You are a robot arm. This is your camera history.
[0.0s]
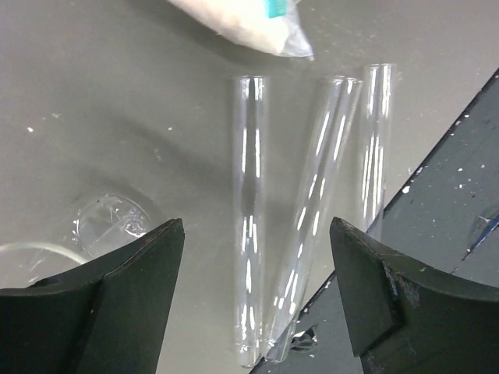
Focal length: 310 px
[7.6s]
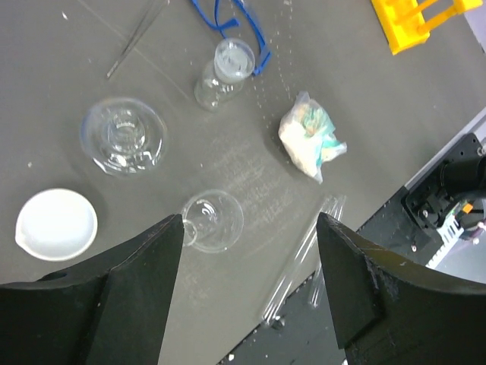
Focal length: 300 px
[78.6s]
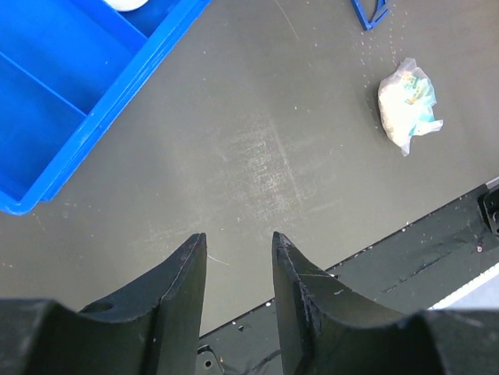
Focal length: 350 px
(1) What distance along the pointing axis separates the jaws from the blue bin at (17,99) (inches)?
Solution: approximately 7.5 in
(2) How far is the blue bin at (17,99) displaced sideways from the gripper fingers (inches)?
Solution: left by 8.0 in
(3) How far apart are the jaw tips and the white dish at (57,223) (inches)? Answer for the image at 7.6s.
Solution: approximately 8.7 in
